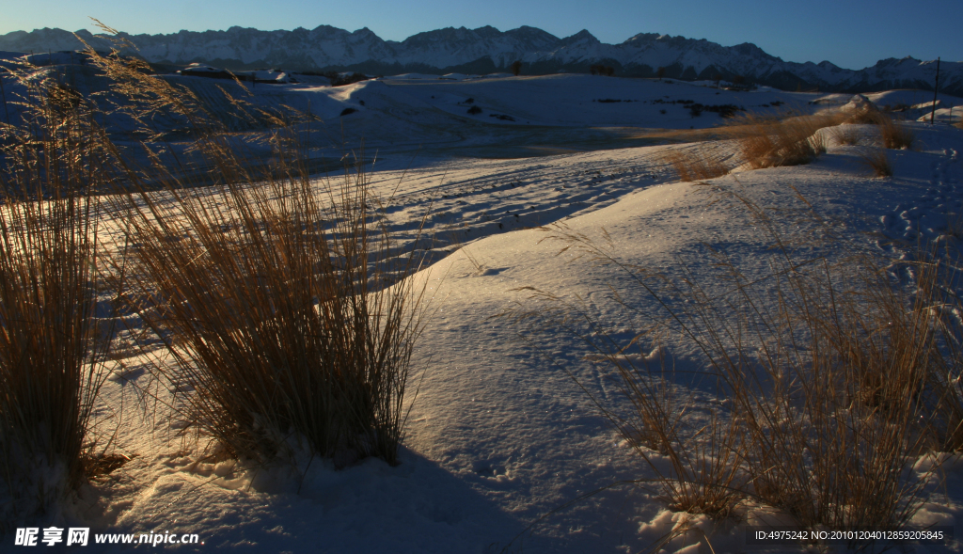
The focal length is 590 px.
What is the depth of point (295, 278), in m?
2.181
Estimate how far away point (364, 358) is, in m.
2.273
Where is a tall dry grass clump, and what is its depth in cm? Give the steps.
Location: (265, 284)
Edge pixels: (94, 53), (386, 461)
Size in the image = sqrt((386 - 94)^2 + (461 - 53)^2) = 502 px
True size ≈ 192.3 cm
Depth = focal length * true size / size in the image = 590 * 192.3 / 502 = 226.0 cm
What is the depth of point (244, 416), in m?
2.247
